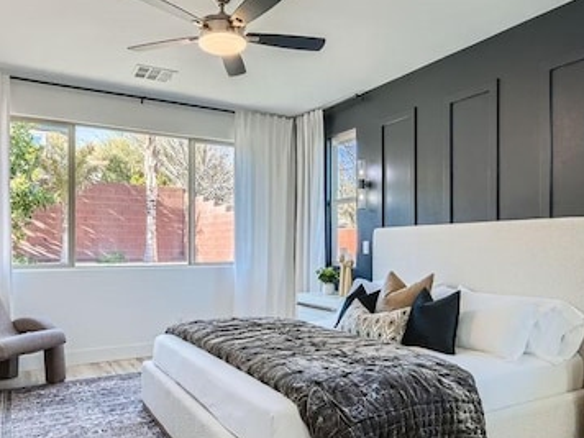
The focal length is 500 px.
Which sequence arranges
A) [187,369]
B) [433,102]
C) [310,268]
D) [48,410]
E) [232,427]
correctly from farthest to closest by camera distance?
1. [310,268]
2. [433,102]
3. [48,410]
4. [187,369]
5. [232,427]

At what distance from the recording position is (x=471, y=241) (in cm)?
379

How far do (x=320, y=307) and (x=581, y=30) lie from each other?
3072mm

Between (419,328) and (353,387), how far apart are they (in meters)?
1.12

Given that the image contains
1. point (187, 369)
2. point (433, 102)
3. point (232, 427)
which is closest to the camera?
point (232, 427)

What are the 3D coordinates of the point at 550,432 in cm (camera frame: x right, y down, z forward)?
(146, 120, 268)

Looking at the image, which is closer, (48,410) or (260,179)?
(48,410)

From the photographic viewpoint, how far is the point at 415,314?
3.14m

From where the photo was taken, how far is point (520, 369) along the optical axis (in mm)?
2636

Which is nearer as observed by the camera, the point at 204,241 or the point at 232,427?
the point at 232,427

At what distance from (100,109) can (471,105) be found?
3.67m

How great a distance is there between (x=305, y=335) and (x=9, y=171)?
135 inches

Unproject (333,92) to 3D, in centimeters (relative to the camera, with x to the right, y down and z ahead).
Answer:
(46, -133, 541)

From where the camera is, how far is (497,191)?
381 centimetres

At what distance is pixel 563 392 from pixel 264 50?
3.30 metres

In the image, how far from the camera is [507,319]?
2.93m

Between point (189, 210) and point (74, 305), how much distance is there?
1604 mm

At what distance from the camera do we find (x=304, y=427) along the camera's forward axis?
1983 mm

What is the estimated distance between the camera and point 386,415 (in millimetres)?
2036

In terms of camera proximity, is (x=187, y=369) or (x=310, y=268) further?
(x=310, y=268)

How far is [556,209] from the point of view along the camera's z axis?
3391mm

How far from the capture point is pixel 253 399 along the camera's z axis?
6.96 ft

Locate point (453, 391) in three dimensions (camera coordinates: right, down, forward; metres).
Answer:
(0.76, 0.81, 2.27)
